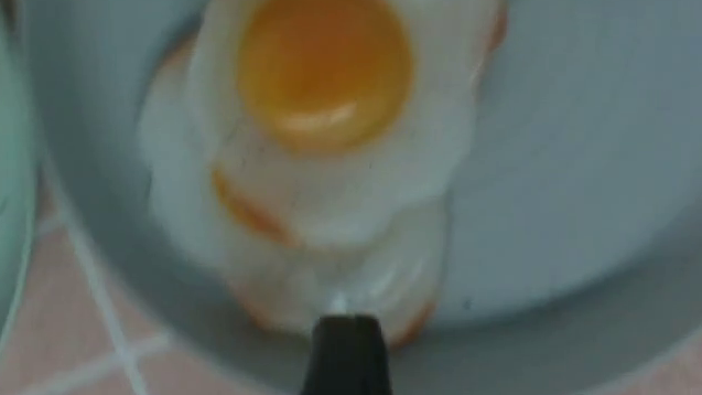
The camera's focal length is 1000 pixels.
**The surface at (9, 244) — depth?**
Looks like 10.0 inches.

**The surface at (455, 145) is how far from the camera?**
Estimated at 9.2 inches.

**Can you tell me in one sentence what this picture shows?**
Fried eggs lie overlapping in a round grey dish on a pinkish tiled surface, with part of a pale green object at the left edge.

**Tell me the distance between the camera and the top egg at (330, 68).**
Somewhere near 8.9 inches.

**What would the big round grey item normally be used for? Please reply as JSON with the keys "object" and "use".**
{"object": "round grey dish or pan", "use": "holding or cooking food"}

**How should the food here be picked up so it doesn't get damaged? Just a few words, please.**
Gently, supported from underneath.

